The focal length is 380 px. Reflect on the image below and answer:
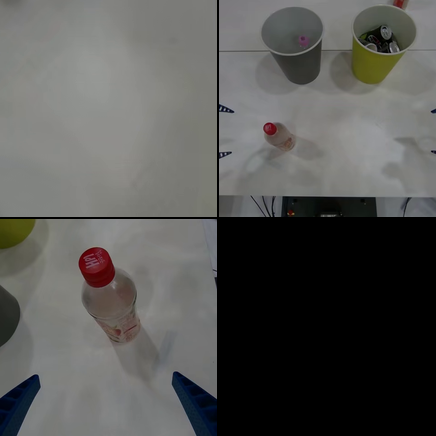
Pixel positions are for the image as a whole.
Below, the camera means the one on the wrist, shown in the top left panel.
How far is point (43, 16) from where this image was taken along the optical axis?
41.6cm

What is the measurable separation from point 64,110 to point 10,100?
0.168 ft

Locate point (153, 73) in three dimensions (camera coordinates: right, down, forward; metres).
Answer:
(0.046, -0.035, 0.398)

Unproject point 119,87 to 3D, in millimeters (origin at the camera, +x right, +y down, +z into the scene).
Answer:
(11, -20, 383)

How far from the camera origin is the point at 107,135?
1.162 ft

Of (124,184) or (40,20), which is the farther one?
(40,20)

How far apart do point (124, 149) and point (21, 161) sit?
93mm

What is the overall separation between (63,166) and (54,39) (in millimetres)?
142

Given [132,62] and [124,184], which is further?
[132,62]

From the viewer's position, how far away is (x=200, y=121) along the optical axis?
37.7 cm

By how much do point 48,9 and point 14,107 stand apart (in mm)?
127

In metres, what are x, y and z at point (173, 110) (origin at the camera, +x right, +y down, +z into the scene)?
(0.064, 0.003, 0.378)

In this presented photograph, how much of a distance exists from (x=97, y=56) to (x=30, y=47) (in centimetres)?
6.9

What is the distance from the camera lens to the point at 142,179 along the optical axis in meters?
0.338

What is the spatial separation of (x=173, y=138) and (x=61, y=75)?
0.125 m

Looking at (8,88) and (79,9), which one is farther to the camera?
(79,9)

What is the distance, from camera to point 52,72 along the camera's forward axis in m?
0.381

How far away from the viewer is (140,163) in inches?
13.59

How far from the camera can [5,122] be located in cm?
34.6

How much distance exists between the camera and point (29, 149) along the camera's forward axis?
33.6cm

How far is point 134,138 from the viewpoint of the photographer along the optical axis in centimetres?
35.7
